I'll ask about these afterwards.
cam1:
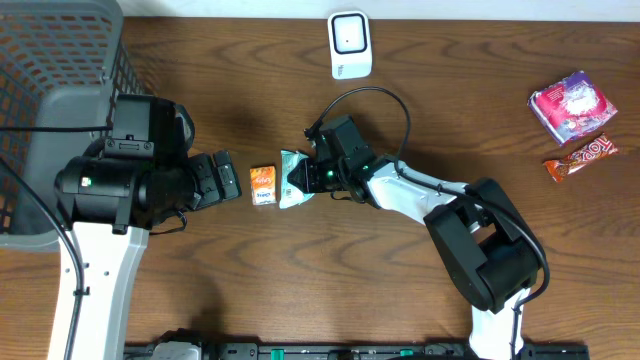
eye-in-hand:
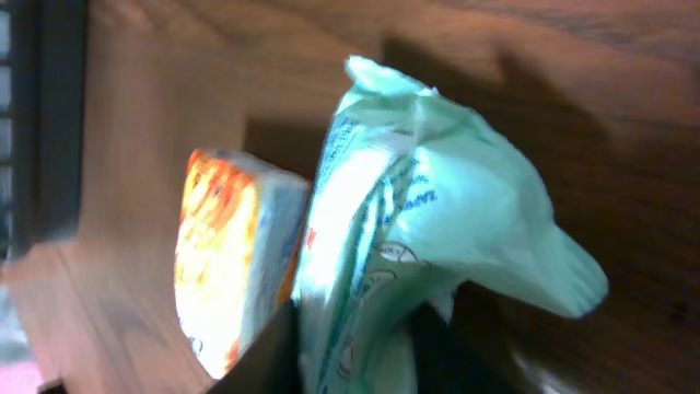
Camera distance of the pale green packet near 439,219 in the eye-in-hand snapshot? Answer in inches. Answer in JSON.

{"value_in": 2.7}

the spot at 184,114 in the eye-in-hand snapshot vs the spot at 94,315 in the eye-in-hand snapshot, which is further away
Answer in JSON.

{"value": "spot at 94,315 in the eye-in-hand snapshot"}

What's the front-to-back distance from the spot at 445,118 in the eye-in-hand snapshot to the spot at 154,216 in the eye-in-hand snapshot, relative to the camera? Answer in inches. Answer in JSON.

{"value_in": 5.8}

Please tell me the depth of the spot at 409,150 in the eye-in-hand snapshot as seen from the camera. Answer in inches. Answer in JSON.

{"value_in": 2.7}

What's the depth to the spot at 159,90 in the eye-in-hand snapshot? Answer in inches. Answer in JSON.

{"value_in": 8.3}

